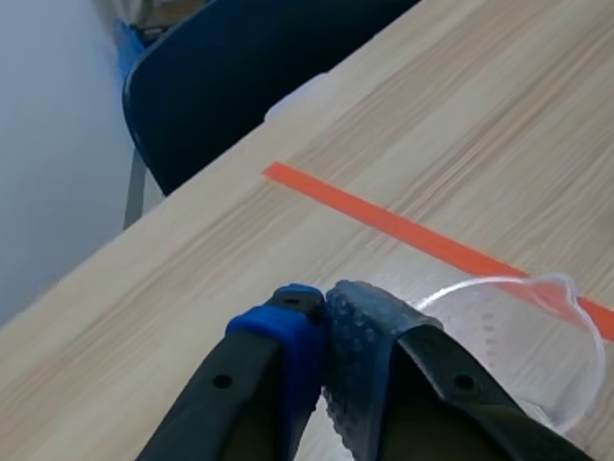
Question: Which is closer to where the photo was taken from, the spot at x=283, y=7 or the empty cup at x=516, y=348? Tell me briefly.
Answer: The empty cup at x=516, y=348 is closest.

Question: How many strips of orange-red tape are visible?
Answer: Just one

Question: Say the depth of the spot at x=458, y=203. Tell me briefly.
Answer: It's about 500 millimetres away.

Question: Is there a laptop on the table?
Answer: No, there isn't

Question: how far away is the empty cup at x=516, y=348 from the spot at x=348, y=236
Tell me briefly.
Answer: Around 188 millimetres, point to point.

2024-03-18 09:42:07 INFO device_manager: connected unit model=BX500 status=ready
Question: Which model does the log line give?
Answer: BX500

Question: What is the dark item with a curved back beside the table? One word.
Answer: Chair

